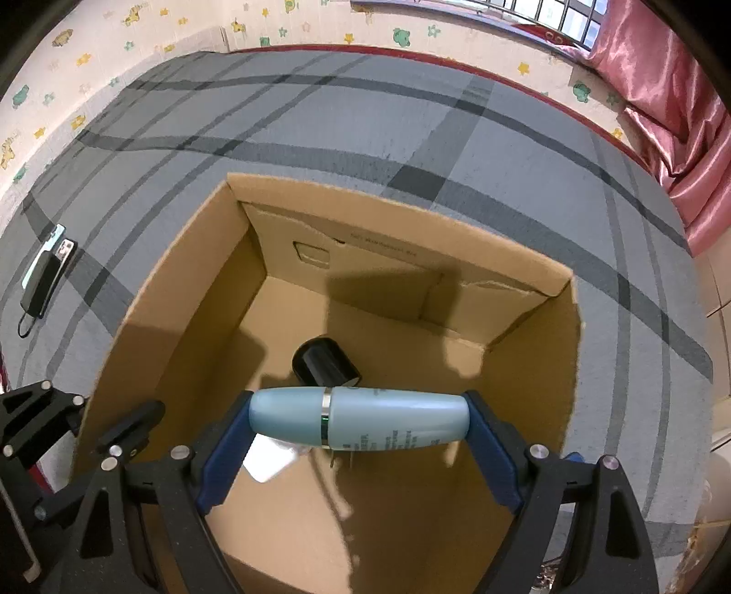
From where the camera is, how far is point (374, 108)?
38.1cm

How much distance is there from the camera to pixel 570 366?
0.097 m

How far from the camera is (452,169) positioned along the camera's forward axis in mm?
310

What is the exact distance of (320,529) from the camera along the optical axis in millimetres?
160

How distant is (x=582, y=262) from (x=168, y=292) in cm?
39.8

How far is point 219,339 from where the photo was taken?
0.199m

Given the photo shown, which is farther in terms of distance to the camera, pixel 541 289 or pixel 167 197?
pixel 167 197

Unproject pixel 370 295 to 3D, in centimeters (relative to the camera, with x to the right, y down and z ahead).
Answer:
(0.7, -1.6, 21.0)

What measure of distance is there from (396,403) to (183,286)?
0.436 feet

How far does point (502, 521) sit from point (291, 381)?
17.2 centimetres

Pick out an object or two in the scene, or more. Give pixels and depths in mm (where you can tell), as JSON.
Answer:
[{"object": "silver band", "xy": [326, 418]}, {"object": "open brown cardboard box", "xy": [516, 262], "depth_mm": 125}]

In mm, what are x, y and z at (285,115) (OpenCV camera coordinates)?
(-128, -346, 382)

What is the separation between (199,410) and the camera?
19.1 centimetres

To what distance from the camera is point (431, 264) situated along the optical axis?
0.507ft

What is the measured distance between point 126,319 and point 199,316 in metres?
0.057

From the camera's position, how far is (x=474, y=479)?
0.151 m

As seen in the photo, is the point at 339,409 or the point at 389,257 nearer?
the point at 339,409

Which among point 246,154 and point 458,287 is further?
point 246,154
